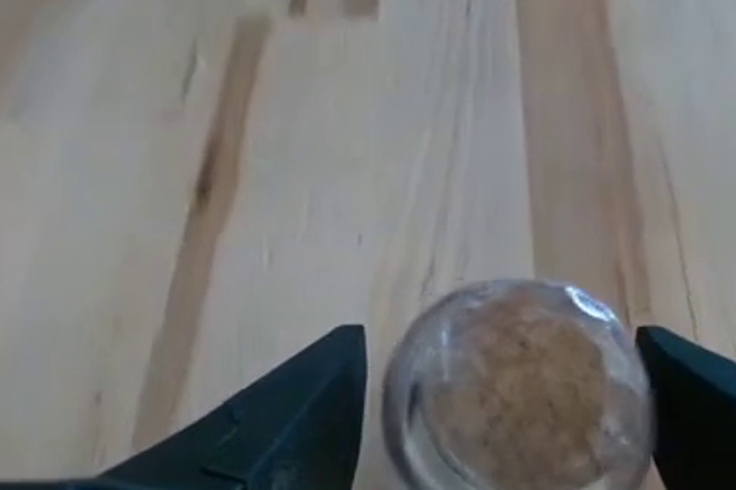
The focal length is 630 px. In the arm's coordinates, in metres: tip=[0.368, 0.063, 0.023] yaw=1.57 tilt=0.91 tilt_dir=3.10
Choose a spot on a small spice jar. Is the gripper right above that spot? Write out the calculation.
Small spice jar: at (516, 413)
Spot straight below the gripper: (502, 351)
Error right in the picture ≈ -0.002 m
Error up in the picture ≈ -0.017 m
Picture right, in the arm's axes = (cos(yaw), sin(yaw)) = (cos(1.57), sin(1.57)) = (0.001, 1.000)
Picture up, in the arm's axes = (-sin(yaw), cos(yaw)) = (-1.000, 0.001)
Move = error right × picture right + error up × picture up = -0.002 × (0.001, 1.000) + (-0.017) × (-1.000, 0.001) = (0.017, -0.002) m
New position = tip + move = (0.368, 0.063) + (0.017, -0.002) = (0.385, 0.061) m
Length of the move = √(0.017² + (-0.002)²) = 0.017 m
Lined up (within 0.02 m)? 0.017 < 0.02, so yes
